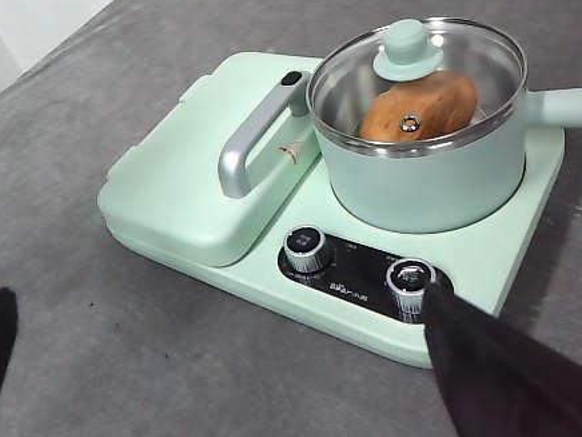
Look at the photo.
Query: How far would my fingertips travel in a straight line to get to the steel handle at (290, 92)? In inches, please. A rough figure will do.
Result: 16
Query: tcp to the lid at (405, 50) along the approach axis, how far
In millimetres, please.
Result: 317
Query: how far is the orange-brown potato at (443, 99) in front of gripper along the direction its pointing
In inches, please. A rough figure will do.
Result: 13
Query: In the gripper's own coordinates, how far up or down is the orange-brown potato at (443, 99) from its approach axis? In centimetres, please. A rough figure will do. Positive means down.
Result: 4
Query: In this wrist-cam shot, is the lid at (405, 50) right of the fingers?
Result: yep
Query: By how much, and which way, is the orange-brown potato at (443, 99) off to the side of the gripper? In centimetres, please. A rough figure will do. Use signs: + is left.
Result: -16
